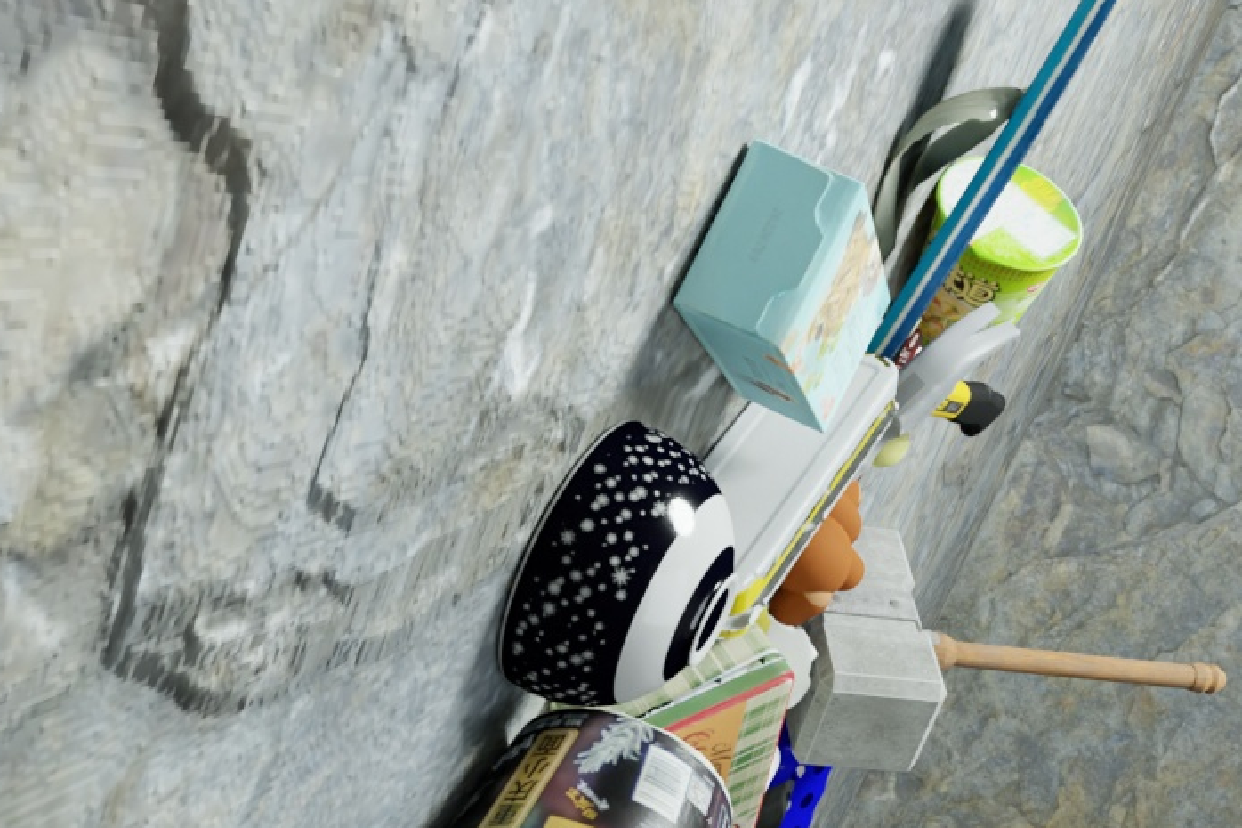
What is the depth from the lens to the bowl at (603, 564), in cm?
66.9
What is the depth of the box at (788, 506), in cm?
81.9
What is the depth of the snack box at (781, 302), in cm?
71.4
